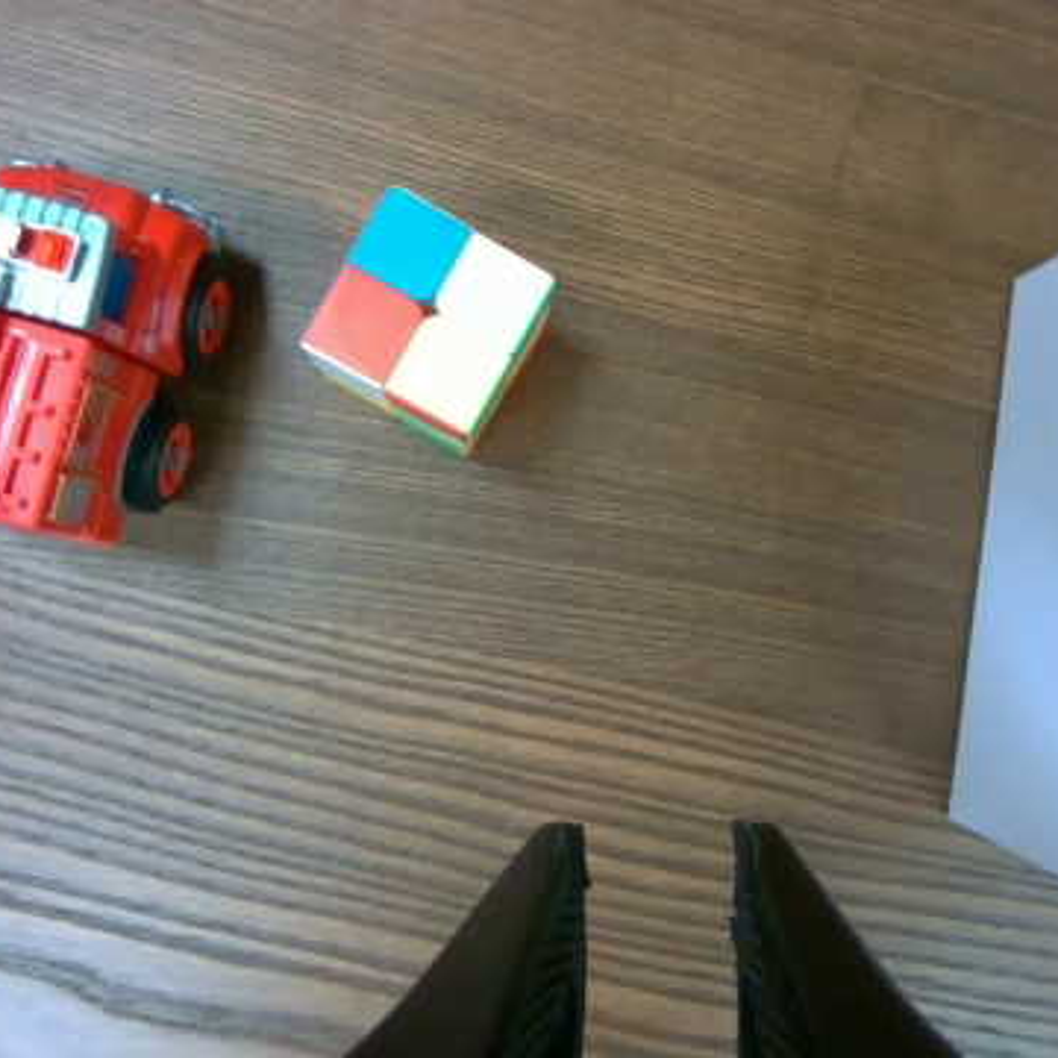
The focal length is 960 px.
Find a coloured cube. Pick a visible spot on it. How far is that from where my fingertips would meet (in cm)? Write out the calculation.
Where the fingertips would meet: at (658, 869), depth ~ 9.5 cm
Coloured cube: at (421, 333), depth ~ 24.9 cm
Forward = object depth - fingertip depth = 24.9 - 9.5 = 15.4 cm
Right of the fingertips ~ -6.3 cm
Down from the fingertips ~ -8.5 cm
Total distance = sqrt(forward**2 + right**2 + down**2) = sqrt(15.4**2 + (-6.3)**2 + (-8.5)**2) = 18.7 cm
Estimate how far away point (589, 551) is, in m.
0.304
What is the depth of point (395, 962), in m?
0.288
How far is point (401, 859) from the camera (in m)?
0.290
